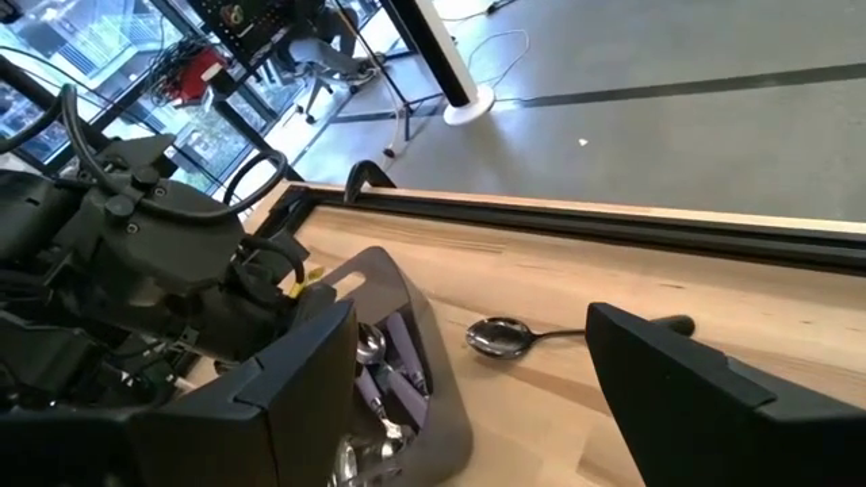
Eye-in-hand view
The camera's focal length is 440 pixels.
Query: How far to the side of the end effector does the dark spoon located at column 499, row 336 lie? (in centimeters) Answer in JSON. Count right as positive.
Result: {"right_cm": 3.8}
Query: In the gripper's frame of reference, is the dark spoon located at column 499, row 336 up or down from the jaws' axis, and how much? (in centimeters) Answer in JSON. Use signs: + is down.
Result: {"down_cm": 14.6}
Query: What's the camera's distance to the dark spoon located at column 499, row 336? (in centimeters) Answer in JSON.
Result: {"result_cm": 36.7}
